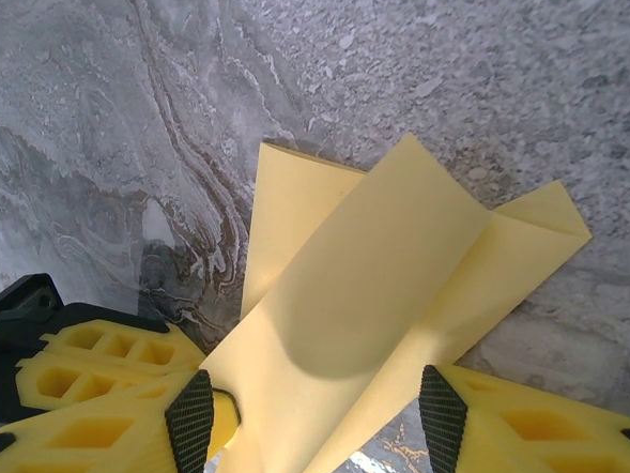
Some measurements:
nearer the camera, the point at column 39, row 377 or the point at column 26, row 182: the point at column 39, row 377
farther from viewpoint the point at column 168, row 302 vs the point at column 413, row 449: the point at column 168, row 302
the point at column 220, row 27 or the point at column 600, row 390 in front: the point at column 600, row 390
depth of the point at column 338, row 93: 0.099 metres
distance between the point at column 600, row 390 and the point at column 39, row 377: 0.142 metres
